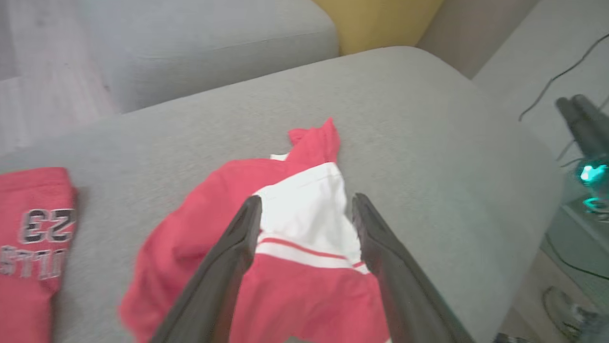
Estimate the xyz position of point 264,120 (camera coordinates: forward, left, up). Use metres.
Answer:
(0.337, 0.057, 0.073)

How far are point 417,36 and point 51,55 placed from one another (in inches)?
51.85

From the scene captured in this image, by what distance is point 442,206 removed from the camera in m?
0.316

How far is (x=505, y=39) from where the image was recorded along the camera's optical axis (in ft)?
2.686

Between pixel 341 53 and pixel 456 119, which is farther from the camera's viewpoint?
pixel 341 53

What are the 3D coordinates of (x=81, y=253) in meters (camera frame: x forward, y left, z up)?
(0.199, 0.199, -0.073)

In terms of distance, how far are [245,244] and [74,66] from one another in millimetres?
1169

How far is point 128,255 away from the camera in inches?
8.09

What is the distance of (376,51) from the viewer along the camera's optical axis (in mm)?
584

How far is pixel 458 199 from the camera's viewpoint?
1.088 feet

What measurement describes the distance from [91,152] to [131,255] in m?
0.143

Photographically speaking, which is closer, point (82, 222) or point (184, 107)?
point (82, 222)

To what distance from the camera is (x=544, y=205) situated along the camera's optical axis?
1.252 feet

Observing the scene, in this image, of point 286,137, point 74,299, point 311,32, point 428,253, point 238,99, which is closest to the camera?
point 74,299

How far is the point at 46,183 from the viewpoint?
0.673ft

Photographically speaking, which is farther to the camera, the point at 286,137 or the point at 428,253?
the point at 286,137

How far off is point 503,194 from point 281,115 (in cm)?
37.2

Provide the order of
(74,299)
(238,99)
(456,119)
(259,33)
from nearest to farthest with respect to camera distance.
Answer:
(74,299), (238,99), (456,119), (259,33)

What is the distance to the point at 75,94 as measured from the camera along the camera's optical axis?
754 millimetres

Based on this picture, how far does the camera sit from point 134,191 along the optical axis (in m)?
0.241

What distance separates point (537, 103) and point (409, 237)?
3.229 feet

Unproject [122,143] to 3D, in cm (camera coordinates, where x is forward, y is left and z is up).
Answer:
(27.7, 21.8, 3.4)

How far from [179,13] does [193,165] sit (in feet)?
1.332
